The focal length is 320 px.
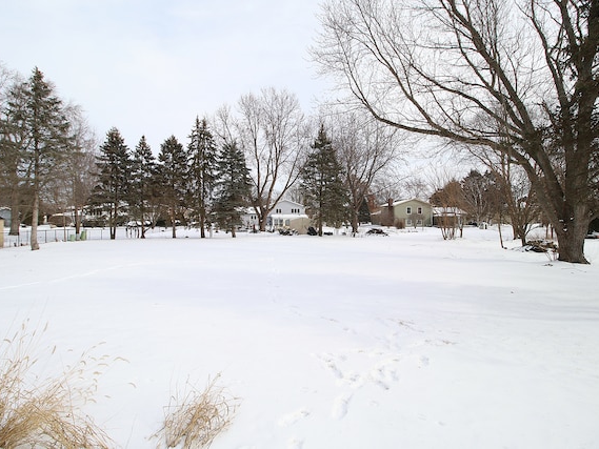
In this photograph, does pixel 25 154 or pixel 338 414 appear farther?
pixel 25 154

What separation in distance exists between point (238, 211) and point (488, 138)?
2332 cm

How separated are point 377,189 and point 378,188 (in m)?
1.10

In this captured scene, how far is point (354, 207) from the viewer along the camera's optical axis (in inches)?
1239

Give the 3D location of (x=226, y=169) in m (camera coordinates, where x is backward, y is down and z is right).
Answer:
(-30.02, -5.18, -6.81)

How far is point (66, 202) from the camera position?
89.2 feet

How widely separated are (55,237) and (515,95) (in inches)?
1348

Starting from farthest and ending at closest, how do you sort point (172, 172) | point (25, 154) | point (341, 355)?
point (172, 172) → point (25, 154) → point (341, 355)

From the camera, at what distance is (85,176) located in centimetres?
3329

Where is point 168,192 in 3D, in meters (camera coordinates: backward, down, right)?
(-28.89, -2.87, -11.74)

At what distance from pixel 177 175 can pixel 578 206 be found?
2866 cm

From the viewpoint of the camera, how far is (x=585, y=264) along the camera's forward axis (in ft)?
33.2

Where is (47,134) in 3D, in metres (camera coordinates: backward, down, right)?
(-17.36, -4.87, -13.47)

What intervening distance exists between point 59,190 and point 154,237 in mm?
12462

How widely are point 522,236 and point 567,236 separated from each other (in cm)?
880

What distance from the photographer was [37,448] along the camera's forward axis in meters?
2.10

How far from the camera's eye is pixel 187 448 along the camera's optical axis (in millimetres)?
2131

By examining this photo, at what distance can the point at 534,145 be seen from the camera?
31.9 ft

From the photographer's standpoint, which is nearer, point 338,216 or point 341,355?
point 341,355

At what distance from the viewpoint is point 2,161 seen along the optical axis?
1888 centimetres

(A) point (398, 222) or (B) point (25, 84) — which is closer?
(B) point (25, 84)

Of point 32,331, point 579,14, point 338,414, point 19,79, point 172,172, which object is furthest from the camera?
point 172,172

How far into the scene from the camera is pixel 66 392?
109 inches
